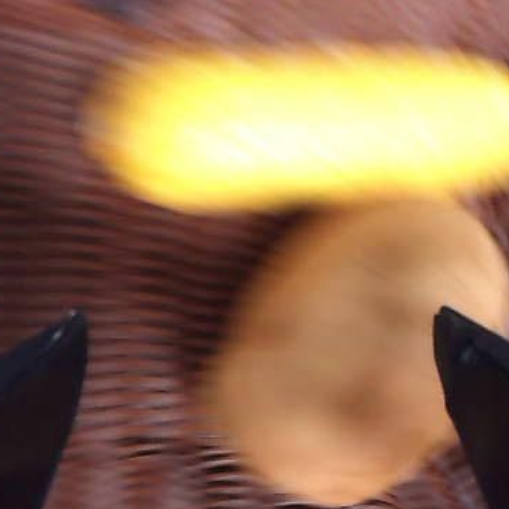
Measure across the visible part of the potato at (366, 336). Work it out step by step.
Real size ≈ 9.6 cm
Edge pixels: (279, 491), (444, 200)
Size in pixels = √((444 - 279)² + (491 - 200)²) = 335 px
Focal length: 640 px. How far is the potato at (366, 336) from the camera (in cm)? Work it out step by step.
Depth = focal length × real size / size in pixels = 640 × 9.6 / 335 = 18.3 cm
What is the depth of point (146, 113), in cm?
16.0
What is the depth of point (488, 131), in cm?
18.4
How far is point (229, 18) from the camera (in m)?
0.201
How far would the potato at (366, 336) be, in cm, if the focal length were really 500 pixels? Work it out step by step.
Depth = focal length × real size / size in pixels = 500 × 9.6 / 335 = 14.3 cm
